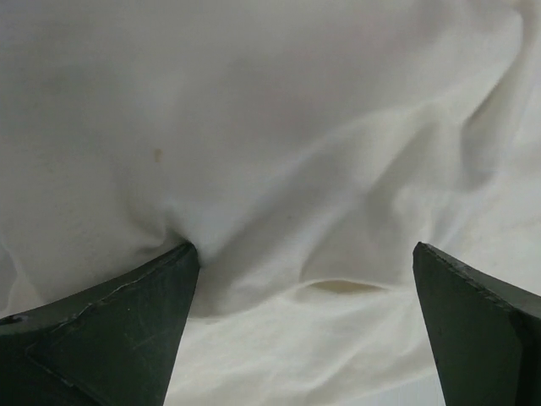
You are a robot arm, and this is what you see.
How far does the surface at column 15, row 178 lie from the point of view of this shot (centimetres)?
12.7 centimetres

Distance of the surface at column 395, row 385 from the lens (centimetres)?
25.3 centimetres

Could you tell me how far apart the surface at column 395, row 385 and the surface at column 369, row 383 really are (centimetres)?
2.4 centimetres

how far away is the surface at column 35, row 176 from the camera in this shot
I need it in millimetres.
128 millimetres

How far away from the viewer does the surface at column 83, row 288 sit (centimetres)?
14.2 centimetres

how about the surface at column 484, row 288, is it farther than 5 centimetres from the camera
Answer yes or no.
yes

